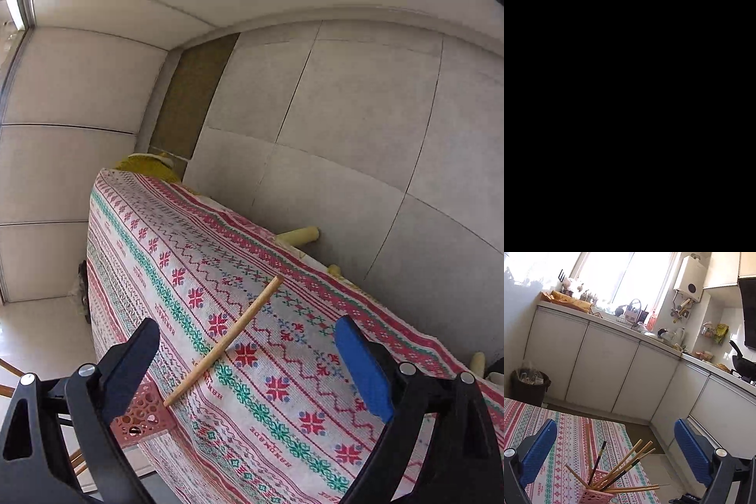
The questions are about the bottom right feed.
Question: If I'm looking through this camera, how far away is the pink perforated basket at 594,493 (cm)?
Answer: 27.4 centimetres.

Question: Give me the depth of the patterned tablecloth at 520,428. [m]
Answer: 0.425 metres.

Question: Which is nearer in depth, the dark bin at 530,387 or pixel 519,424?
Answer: Pixel 519,424.

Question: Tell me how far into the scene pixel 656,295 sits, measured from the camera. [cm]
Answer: 170.4 centimetres.

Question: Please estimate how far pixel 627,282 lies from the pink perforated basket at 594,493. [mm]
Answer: 1896 millimetres.

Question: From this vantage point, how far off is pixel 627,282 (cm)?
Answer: 158.1 centimetres.

